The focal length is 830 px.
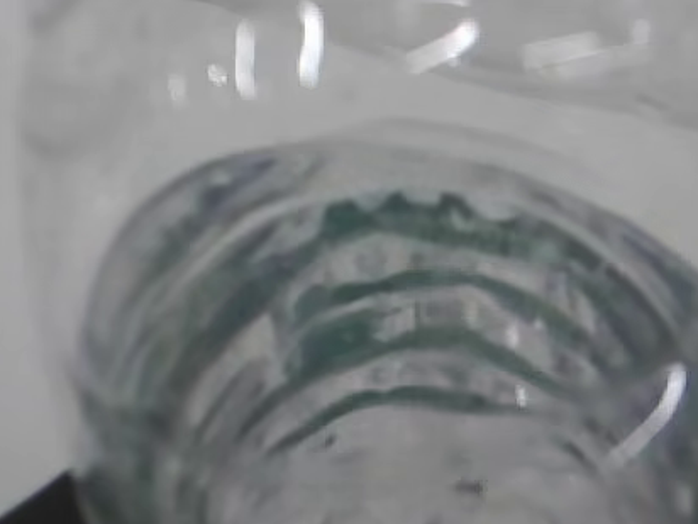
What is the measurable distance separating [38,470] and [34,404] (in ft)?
0.080

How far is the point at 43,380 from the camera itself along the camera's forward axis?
26.6cm

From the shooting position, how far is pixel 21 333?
28.0 centimetres

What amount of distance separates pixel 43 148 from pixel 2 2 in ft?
0.508

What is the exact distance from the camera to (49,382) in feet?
0.871

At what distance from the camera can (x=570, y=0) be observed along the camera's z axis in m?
0.417

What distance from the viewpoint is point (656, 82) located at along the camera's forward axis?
42.3cm

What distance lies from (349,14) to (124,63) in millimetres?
121

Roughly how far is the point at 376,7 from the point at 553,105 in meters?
0.110

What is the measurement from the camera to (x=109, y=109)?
38.4 centimetres

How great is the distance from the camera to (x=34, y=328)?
11.12 inches

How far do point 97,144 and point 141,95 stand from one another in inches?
1.70

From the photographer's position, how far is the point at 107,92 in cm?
39.4

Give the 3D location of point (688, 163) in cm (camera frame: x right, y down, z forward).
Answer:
(16.5, -4.7, 39.2)

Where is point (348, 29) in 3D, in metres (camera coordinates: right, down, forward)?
(-0.001, -0.127, 0.448)

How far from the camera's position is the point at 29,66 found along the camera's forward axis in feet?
1.360

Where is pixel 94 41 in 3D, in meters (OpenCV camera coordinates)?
(-0.128, -0.112, 0.426)

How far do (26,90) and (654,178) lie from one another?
29.7cm
